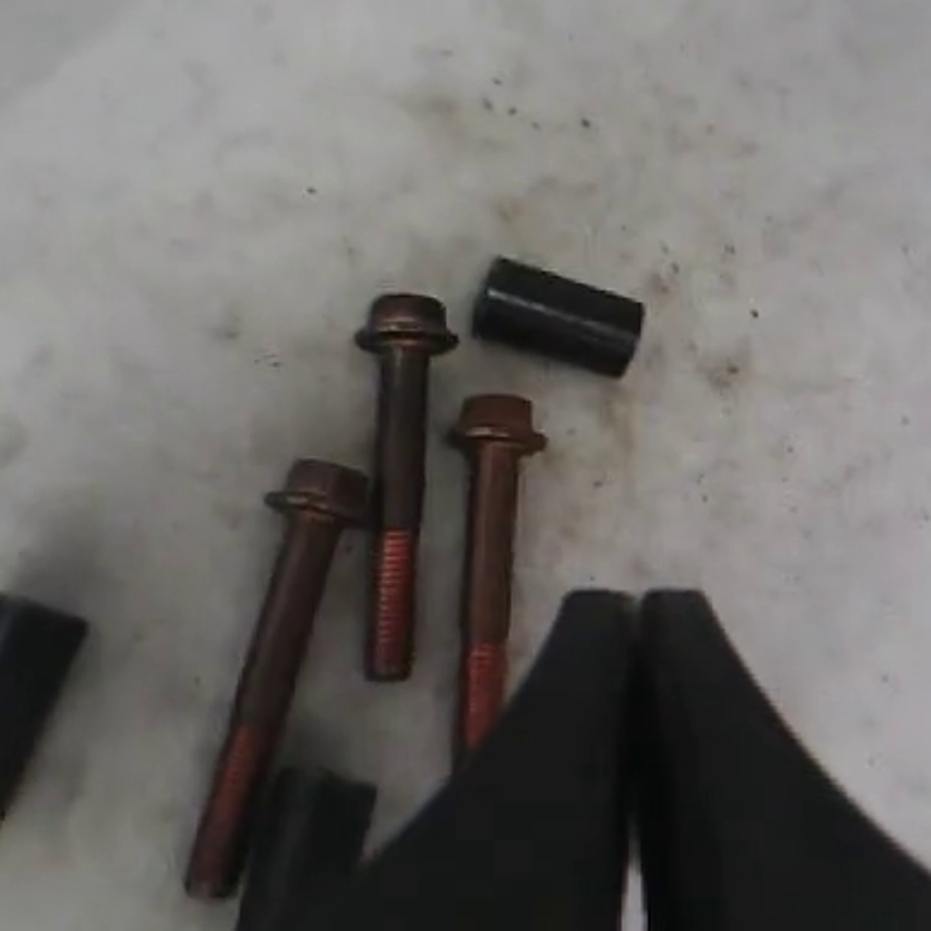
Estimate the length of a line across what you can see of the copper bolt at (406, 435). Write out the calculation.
True size ≈ 7.4 cm
Opposite edges: (406, 296), (406, 677)
Size in the image = 677 − 296 = 381 px
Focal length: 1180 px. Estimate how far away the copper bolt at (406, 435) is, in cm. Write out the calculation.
Depth = focal length × true size ÷ size in the image = 1180 × 7.4 ÷ 381 = 22.9 cm
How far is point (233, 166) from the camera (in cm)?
25.2
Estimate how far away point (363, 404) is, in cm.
24.2
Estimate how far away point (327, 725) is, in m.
0.22
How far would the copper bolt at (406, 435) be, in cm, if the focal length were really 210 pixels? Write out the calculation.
Depth = focal length × true size ÷ size in the image = 210 × 7.4 ÷ 381 = 4.1 cm
